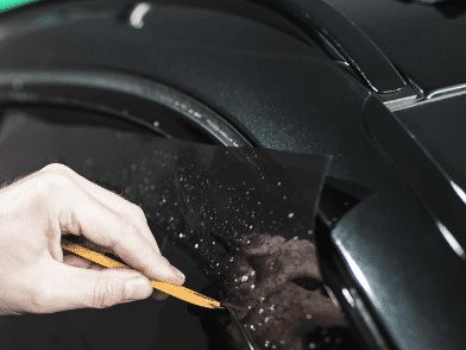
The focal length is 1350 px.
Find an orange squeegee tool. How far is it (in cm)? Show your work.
Location: (156, 283)
Endpoints: (62, 243), (220, 306)
Size in the image = √((220 - 62)² + (306 - 243)²) = 170 px
Physical size ≈ 9.4 cm
Distance = focal length × physical size / size in the image = 1350 × 9.4 / 170 = 74.6 cm
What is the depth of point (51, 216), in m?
0.777
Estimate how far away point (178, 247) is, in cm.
76.1
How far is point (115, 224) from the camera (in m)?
0.760
